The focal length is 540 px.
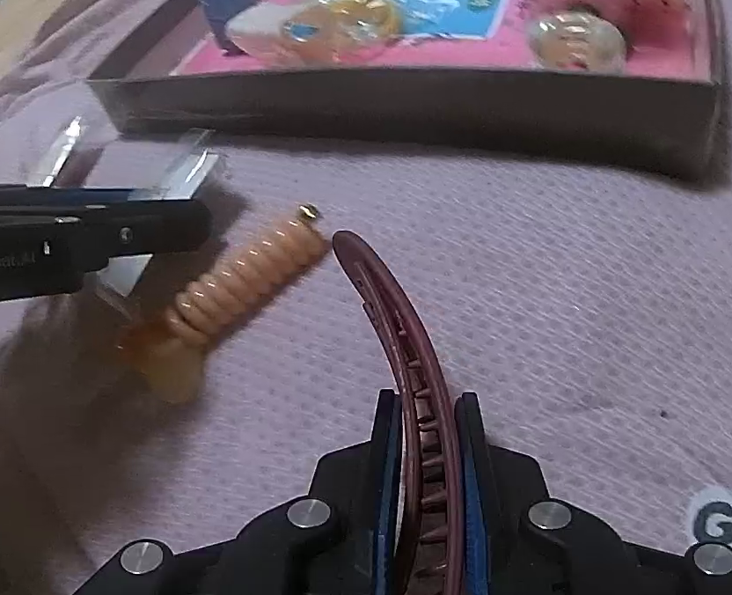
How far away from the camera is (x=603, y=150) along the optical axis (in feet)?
0.542

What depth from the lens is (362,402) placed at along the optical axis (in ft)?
0.500

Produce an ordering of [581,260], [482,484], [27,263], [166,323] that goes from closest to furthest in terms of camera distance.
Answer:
[482,484] → [27,263] → [581,260] → [166,323]

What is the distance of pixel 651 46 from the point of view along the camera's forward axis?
19.4 cm

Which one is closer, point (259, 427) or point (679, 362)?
point (679, 362)

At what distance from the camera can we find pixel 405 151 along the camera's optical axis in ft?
0.647

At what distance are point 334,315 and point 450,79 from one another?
8.6cm

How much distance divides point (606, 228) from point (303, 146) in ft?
0.415

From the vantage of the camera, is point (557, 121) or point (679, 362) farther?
point (557, 121)

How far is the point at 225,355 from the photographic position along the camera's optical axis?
6.91 inches

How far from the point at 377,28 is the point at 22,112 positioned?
34.1 centimetres

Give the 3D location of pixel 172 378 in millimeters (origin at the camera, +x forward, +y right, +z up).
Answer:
(169, -64, -27)

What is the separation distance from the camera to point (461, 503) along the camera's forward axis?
0.285 ft

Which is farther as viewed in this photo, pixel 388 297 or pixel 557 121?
pixel 557 121

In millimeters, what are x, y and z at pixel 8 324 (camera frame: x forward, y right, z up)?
(227, -180, -15)

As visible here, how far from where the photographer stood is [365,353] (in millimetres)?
159

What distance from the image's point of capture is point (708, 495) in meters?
0.108

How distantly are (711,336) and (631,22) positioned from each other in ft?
0.496

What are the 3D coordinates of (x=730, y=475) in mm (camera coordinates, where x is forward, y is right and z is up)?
(107, 90, -46)

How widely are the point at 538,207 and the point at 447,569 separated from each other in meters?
0.119

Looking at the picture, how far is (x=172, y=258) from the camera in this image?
204mm

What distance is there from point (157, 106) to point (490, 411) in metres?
0.214

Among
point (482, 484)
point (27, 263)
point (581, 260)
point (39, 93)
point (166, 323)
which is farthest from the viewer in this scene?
point (39, 93)
